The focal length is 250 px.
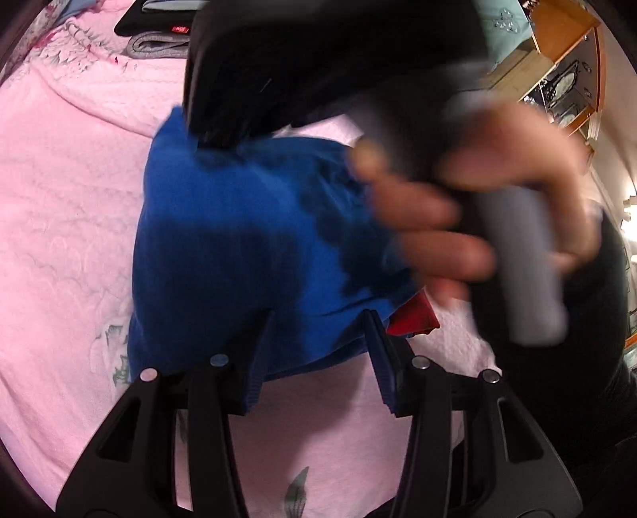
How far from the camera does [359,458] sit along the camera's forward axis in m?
0.10

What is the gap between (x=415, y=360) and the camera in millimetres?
73

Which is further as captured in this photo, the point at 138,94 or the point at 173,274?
the point at 138,94

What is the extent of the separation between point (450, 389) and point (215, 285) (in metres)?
0.10

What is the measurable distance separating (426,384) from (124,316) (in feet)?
0.43

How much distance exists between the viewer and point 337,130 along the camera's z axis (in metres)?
0.28

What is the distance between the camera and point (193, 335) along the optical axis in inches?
3.42

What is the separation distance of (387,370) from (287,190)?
10.2 cm

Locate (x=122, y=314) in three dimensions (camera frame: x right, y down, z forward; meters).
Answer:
(-0.097, 0.030, 0.090)

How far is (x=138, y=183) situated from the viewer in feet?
0.41

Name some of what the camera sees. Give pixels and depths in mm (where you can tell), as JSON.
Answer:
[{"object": "pink bedsheet", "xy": [64, 223]}, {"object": "blue pants", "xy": [239, 255], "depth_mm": 107}]

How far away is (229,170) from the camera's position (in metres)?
0.11

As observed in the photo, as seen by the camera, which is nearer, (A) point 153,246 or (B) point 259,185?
(A) point 153,246

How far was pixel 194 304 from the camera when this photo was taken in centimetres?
9.0

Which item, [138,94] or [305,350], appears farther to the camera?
[138,94]

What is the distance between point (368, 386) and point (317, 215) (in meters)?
0.11

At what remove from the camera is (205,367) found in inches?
2.63

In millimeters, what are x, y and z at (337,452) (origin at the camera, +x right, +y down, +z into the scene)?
(10, 106, 99)
